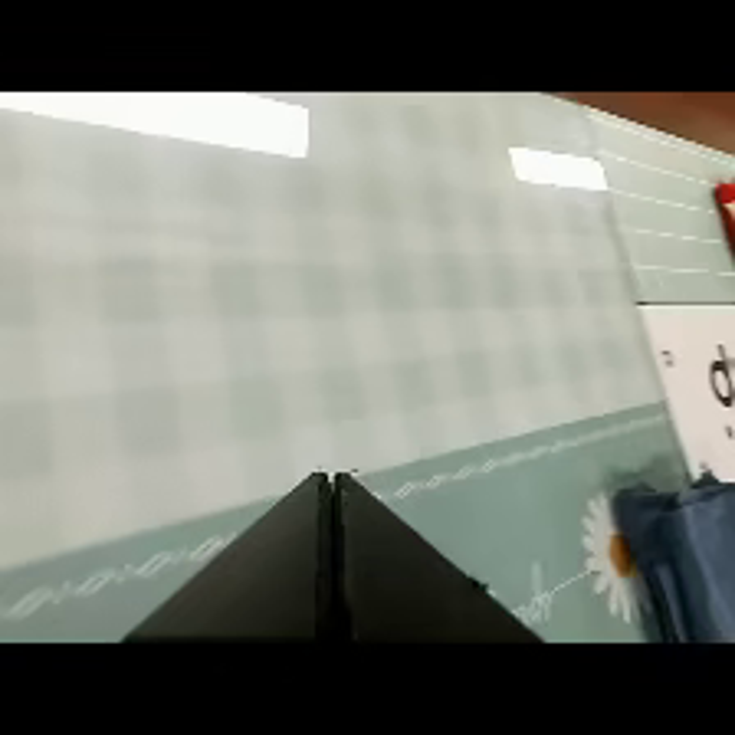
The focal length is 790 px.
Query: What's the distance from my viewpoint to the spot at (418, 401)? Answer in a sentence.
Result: From the look of it, the spot at (418, 401) is 61.2 cm from the camera.
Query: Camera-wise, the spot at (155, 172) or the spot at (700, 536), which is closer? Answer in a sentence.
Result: Between the spot at (700, 536) and the spot at (155, 172), the nearer to the camera turns out to be the spot at (155, 172).
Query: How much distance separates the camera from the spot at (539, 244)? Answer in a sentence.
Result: In this image, the depth of the spot at (539, 244) is roughly 79.8 cm.
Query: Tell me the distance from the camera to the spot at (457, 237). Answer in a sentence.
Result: From where the picture was taken, the spot at (457, 237) is about 71.0 cm away.
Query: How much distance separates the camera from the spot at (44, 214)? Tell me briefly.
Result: The spot at (44, 214) is at a depth of 45.4 cm.
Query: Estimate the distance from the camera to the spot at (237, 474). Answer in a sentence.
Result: In camera coordinates, the spot at (237, 474) has a depth of 49.0 cm.
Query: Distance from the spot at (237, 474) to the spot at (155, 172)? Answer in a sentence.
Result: As the crow flies, the spot at (155, 172) to the spot at (237, 474) is 20.4 cm.
